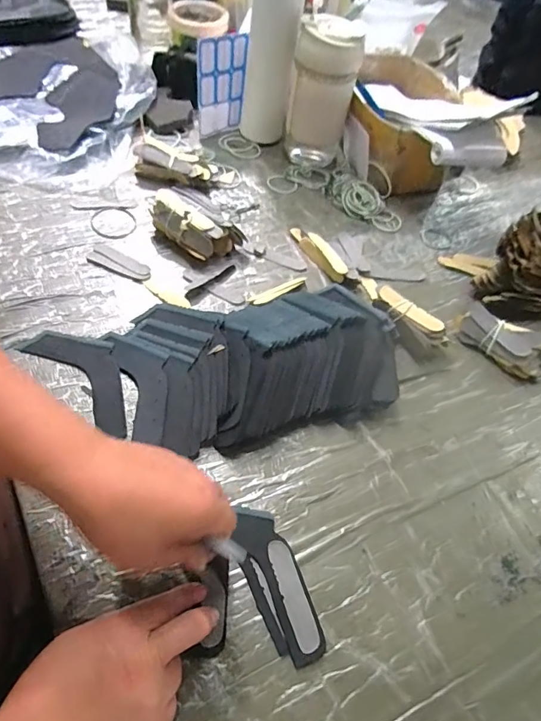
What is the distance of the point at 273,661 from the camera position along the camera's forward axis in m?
0.298

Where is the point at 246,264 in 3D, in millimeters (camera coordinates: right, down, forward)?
(-32, -108, 566)

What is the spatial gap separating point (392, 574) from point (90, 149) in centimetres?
63.4

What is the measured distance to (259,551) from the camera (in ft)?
1.125

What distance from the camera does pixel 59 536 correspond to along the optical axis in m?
0.329

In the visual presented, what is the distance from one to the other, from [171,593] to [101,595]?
0.186 feet

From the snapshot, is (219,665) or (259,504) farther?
(259,504)

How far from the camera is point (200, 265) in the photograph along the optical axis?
1.837ft

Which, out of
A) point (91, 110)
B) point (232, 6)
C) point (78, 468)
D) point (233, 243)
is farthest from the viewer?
point (232, 6)

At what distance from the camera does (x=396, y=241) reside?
0.632 metres

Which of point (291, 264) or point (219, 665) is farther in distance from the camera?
point (291, 264)

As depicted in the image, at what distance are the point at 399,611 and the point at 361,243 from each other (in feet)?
1.456

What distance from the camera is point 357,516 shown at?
380 millimetres

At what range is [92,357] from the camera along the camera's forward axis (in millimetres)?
443

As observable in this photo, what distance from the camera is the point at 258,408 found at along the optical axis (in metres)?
0.410

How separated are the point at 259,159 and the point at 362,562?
58.1cm

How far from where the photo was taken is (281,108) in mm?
725

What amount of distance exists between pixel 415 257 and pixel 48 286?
0.445m

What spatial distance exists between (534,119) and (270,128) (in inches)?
18.39

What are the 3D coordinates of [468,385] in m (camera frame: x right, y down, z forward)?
(0.203, 0.031, 0.490)

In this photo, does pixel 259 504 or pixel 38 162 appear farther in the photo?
pixel 38 162

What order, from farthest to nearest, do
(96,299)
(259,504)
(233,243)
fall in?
(233,243) > (96,299) > (259,504)

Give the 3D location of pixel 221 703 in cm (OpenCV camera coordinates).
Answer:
(-3.4, 23.3, 27.7)
